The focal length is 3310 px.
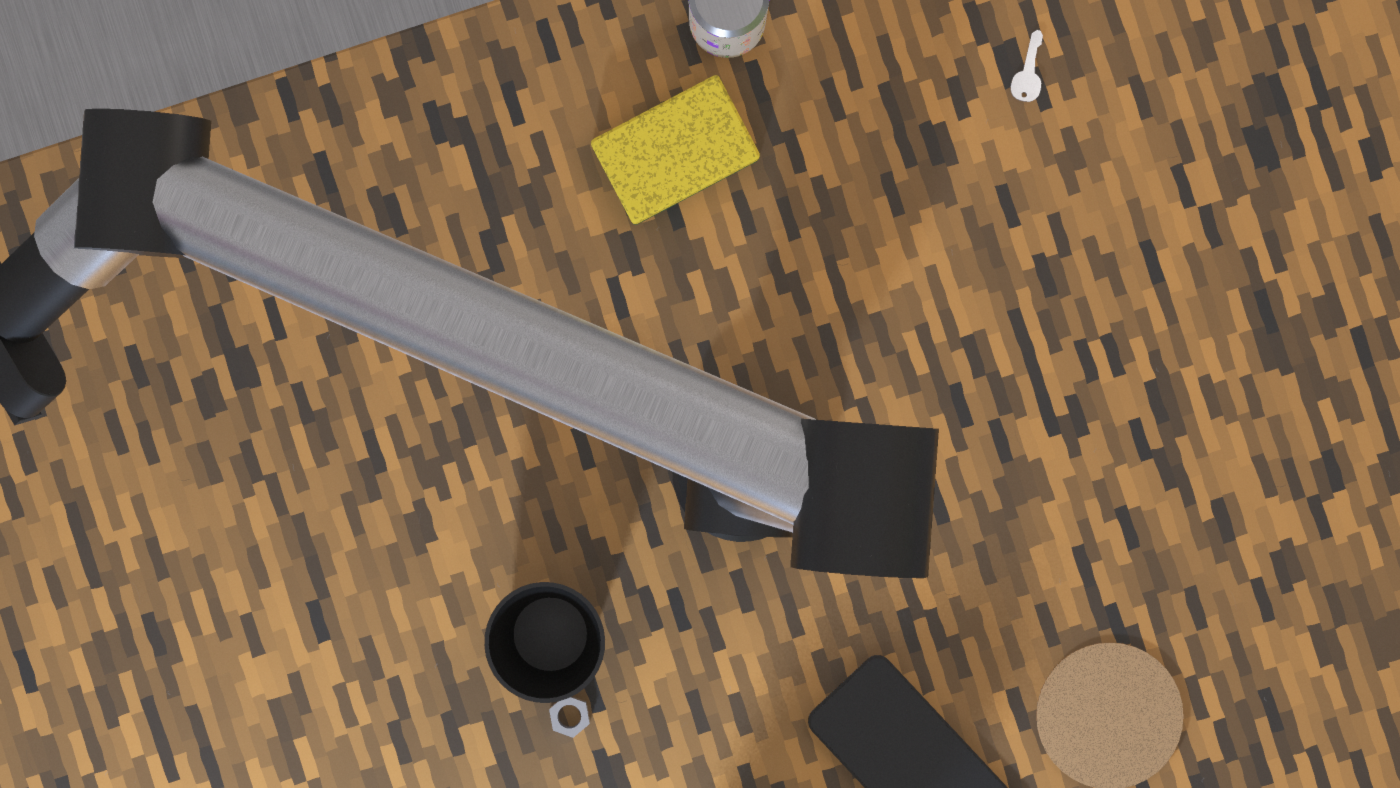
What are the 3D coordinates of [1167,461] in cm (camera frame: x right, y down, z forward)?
(32.5, 4.7, 230.1)

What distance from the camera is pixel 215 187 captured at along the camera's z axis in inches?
73.37

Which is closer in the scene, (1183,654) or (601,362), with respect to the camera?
(601,362)

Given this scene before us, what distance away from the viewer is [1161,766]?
2.295 meters

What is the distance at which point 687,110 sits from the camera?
7.468ft

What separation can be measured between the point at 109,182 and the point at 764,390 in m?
0.585

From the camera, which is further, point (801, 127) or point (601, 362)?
point (801, 127)

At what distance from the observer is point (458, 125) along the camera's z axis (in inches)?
90.63

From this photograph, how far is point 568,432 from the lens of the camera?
90.58 inches

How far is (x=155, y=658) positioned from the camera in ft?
7.546

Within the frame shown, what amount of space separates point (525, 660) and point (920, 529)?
618 millimetres

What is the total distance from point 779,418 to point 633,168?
1.813 ft

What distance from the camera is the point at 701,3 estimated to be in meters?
2.168

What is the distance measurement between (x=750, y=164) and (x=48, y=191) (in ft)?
1.602

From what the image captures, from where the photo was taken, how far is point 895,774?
90.21 inches

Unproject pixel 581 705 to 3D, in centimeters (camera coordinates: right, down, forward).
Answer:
(-8.2, 21.5, 228.6)
